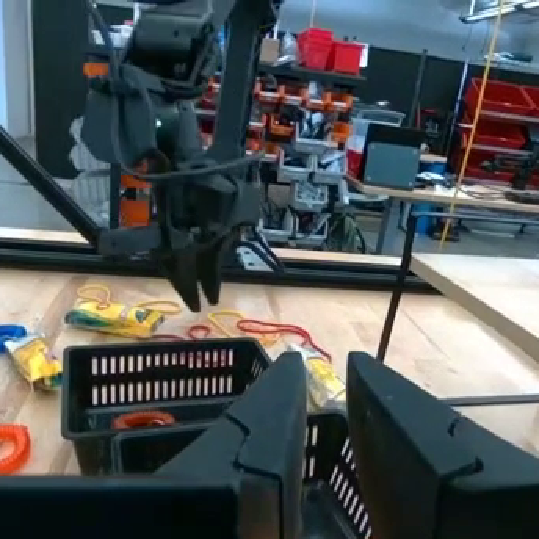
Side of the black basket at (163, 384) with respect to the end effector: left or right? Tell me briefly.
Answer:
I'd say left.
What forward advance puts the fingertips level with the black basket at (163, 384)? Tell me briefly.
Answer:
0.265 m from the fingertips.
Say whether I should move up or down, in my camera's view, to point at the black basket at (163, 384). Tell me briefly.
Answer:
The gripper should go down.
